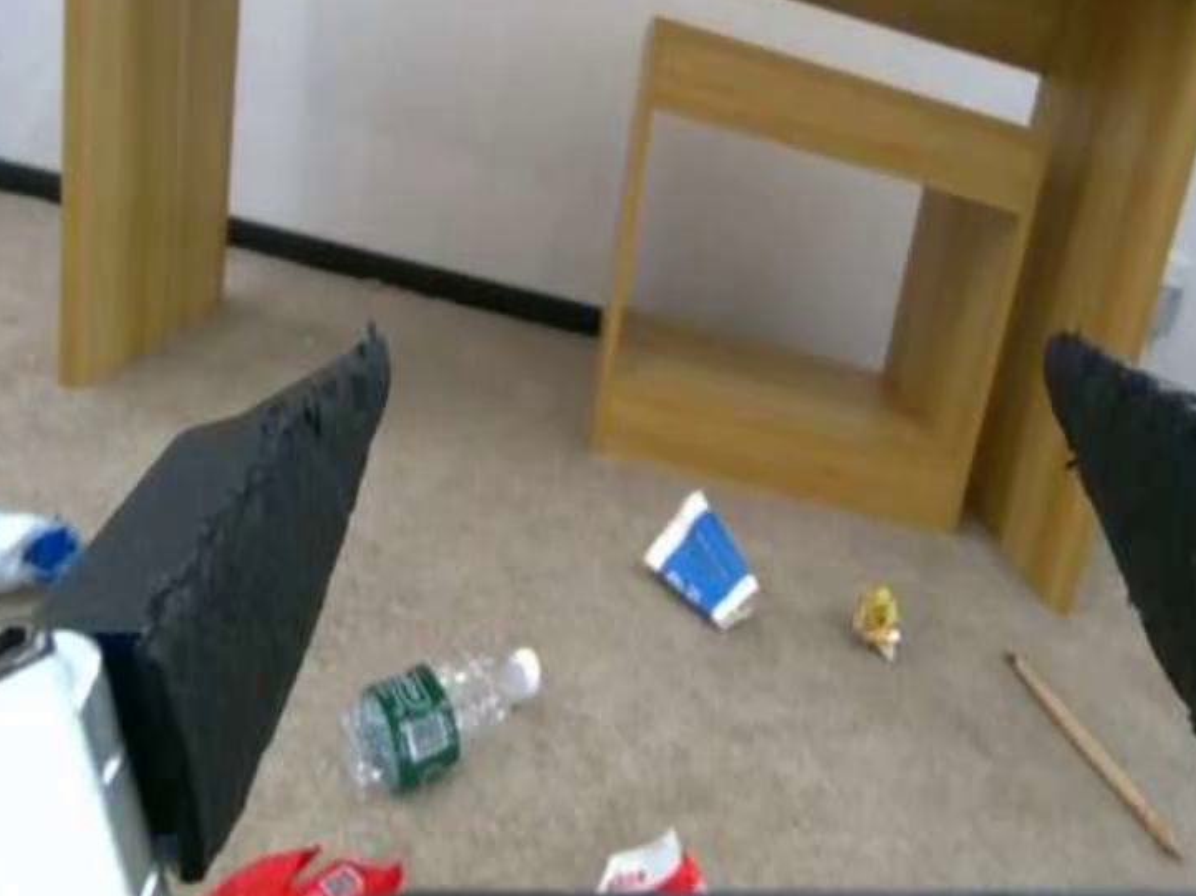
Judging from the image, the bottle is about 6.6 in long.
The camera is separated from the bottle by 24.7 in.
